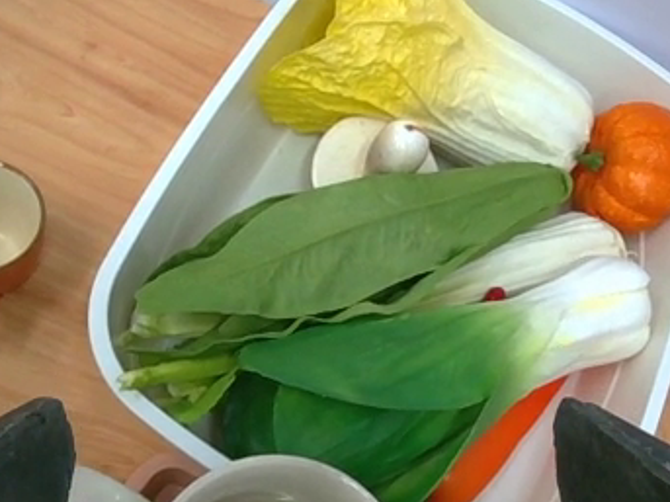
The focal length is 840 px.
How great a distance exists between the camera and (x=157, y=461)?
1.286 feet

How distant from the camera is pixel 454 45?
1.582 feet

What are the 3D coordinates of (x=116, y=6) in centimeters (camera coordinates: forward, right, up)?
(55.4, -14.2, 15.7)

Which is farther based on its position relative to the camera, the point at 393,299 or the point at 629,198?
the point at 629,198

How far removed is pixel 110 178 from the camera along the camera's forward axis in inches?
19.55

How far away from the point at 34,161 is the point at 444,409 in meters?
0.284

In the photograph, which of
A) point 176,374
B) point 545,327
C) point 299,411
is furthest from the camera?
point 545,327

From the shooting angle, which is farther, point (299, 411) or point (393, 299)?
point (393, 299)

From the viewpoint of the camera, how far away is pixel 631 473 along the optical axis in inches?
4.30

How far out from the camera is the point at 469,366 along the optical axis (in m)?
0.381

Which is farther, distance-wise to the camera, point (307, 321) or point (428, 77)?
point (428, 77)

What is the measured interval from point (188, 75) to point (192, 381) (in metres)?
0.228

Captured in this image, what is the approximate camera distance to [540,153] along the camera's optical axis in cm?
51.0

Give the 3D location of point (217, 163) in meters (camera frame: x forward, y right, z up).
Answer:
(0.476, -0.066, 0.049)

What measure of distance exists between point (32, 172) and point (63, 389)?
0.133 m

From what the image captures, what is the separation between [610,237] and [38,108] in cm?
34.8

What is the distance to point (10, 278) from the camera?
414 mm

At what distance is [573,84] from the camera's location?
0.517 meters

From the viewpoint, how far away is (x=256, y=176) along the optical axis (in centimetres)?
51.8

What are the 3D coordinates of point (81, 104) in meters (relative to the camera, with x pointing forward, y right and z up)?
(0.515, -0.155, 0.088)

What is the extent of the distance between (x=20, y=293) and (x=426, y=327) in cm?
22.2

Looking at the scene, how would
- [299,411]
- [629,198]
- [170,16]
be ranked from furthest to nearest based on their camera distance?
[170,16] > [629,198] > [299,411]

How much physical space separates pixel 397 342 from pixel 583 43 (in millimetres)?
263
